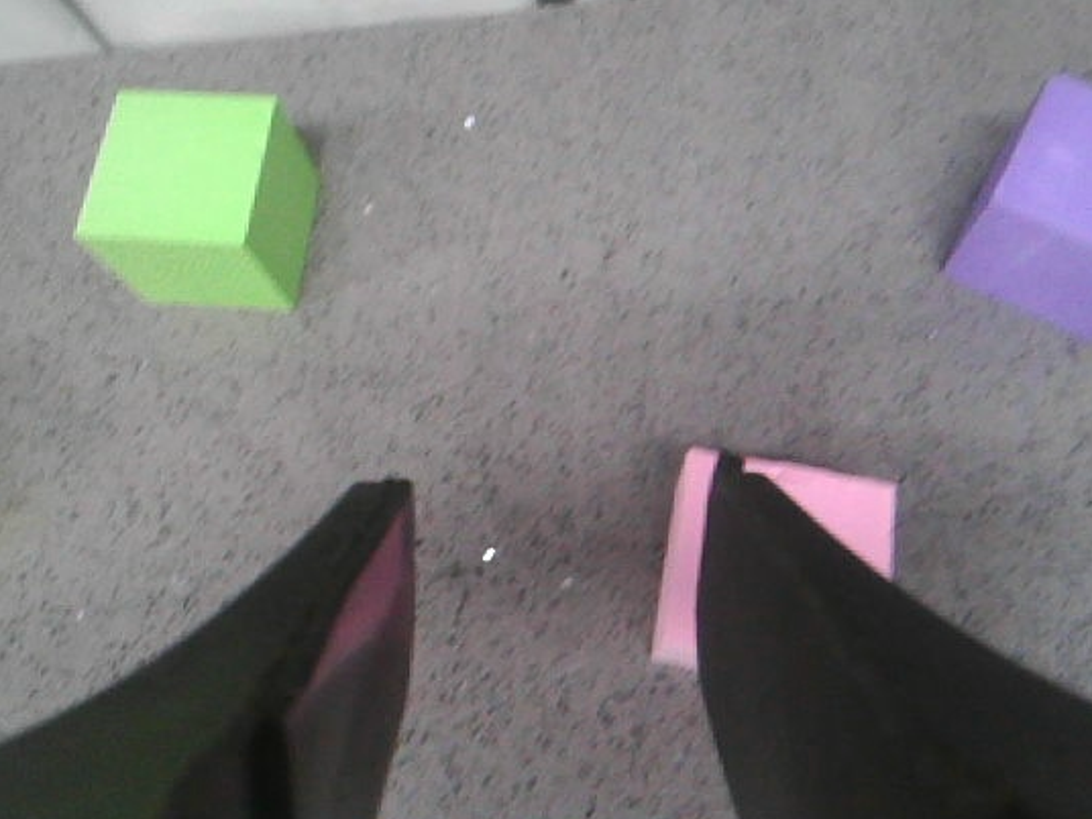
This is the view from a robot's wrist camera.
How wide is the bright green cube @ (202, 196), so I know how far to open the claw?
8.3 cm or so.
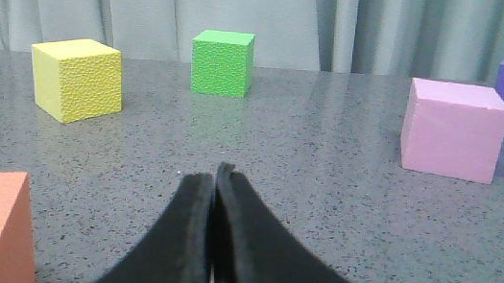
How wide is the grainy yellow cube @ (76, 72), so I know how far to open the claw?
8.2 cm or so.
